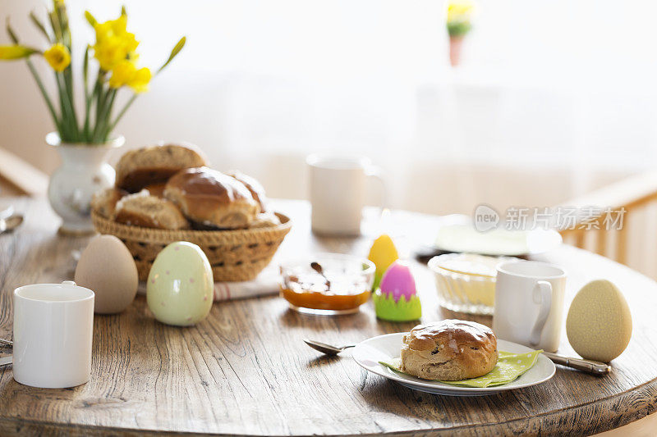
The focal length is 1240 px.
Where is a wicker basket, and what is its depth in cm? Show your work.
Position in the image: (214, 245)
Endpoints: (96, 229), (275, 252)
Apparent size = √((275 - 96)² + (252 - 229)²) = 180 px
Real size ≈ 21.9 cm
Distance = focal length × real size / apparent size = 1240 × 21.9 / 180 = 150.9 cm
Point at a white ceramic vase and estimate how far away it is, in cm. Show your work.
Position in the image: (79, 180)
Endpoints: (66, 232), (88, 144)
Apparent size = √((88 - 66)² + (232 - 144)²) = 91 px
Real size ≈ 13.2 cm
Distance = focal length × real size / apparent size = 1240 × 13.2 / 91 = 179.9 cm
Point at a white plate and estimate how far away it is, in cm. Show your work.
Position in the image: (394, 347)
Endpoints: (353, 357), (549, 378)
Apparent size = √((549 - 353)² + (378 - 357)²) = 197 px
Real size ≈ 19.4 cm
Distance = focal length × real size / apparent size = 1240 × 19.4 / 197 = 122.1 cm
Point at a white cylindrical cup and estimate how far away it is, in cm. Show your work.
Position in the image: (52, 334)
Endpoints: (50, 388), (55, 284)
Apparent size = √((55 - 50)² + (388 - 284)²) = 104 px
Real size ≈ 9.7 cm
Distance = focal length × real size / apparent size = 1240 × 9.7 / 104 = 115.7 cm
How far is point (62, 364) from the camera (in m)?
1.155
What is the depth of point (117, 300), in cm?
139.7
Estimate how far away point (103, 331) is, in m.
1.343
